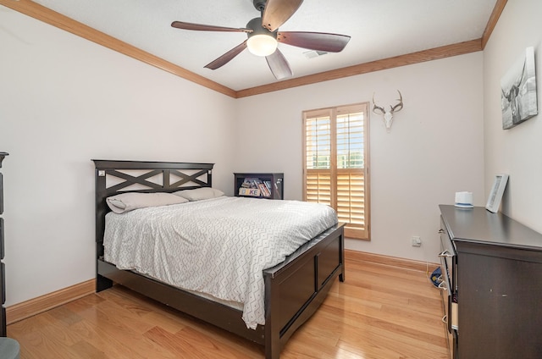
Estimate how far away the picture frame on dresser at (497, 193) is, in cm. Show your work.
Opposite edges: (504, 174), (492, 212)
Real size ≈ 33.2 cm
Apparent size = sqrt((504 - 492)^2 + (212 - 174)^2) = 40 px
Focal length ≈ 250 px
Distance from the camera = focal length * real size / apparent size = 250 * 33.2 / 40 = 207.5 cm
